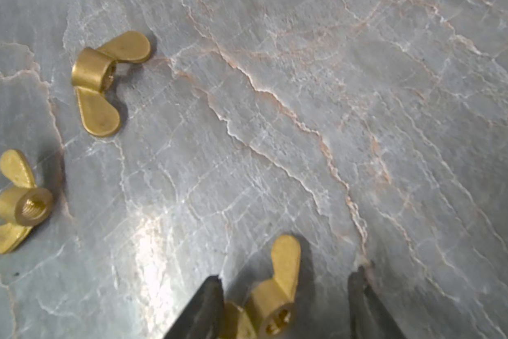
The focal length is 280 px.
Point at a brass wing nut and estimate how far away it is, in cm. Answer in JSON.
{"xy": [127, 47], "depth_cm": 13.1}
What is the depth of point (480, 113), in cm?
11.0
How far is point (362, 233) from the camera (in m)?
0.103
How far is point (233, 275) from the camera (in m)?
0.104
